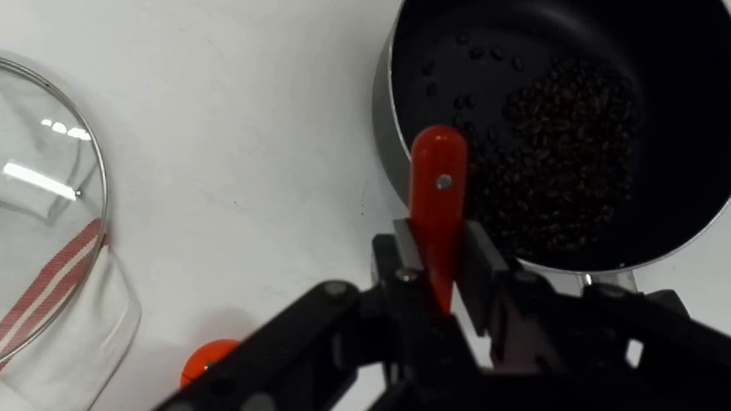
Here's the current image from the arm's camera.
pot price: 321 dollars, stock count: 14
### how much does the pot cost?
the pot costs 321 dollars.

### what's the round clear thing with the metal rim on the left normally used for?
it looks like a glass lid, which is normally used to cover a pot or pan while cooking.

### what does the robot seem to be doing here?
it seems to be handling a red-handled object next to a pot of dark beans, maybe to stir or scoop them.

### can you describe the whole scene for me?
a black gripper is holding a red, rounded handle-like object over a white surface. there's a dark pot with lots of small dark beans in it at the upper right, and a clear lid with a metal rim on the left near a white cloth with red stripes. a small part of something orange-red also peeks out near the bottom.

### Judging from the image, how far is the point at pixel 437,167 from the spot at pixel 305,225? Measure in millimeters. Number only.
245

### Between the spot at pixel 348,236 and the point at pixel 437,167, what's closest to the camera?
point at pixel 437,167

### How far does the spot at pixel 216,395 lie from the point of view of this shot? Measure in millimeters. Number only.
88

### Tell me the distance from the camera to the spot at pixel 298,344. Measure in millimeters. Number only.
102

